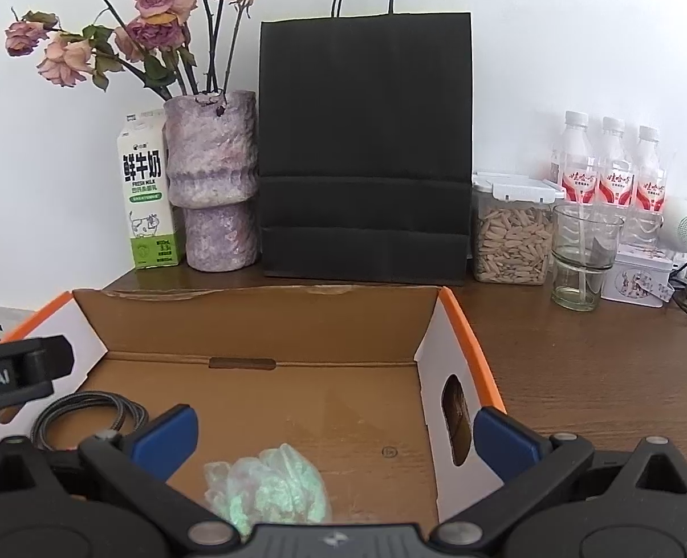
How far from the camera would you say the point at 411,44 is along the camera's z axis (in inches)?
16.67

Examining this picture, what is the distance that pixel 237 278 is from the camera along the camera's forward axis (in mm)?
546

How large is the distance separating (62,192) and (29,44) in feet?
1.135

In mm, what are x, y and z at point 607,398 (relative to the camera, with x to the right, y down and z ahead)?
(215, 93, 286)

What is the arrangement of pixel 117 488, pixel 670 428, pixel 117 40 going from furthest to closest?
pixel 117 40, pixel 670 428, pixel 117 488

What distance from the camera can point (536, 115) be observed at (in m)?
0.516

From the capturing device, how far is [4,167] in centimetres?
68.9

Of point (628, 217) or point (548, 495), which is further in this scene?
point (628, 217)

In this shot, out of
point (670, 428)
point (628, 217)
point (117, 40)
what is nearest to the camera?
point (670, 428)

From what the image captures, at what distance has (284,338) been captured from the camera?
1.111 ft

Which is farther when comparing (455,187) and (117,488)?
(455,187)

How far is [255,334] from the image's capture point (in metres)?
0.339

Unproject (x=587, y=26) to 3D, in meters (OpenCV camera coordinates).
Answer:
(0.344, -0.365, 0.449)

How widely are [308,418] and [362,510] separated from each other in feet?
0.292

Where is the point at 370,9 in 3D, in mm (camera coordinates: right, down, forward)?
(37, -364, 486)

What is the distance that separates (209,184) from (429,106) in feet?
0.925

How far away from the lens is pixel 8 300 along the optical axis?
82.8 centimetres

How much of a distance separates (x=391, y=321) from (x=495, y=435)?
220 mm

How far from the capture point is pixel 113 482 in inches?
2.46

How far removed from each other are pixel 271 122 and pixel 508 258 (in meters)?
0.330

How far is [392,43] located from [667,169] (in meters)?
0.452

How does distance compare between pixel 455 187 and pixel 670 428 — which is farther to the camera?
pixel 455 187

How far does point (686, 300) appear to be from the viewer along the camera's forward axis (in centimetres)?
44.1
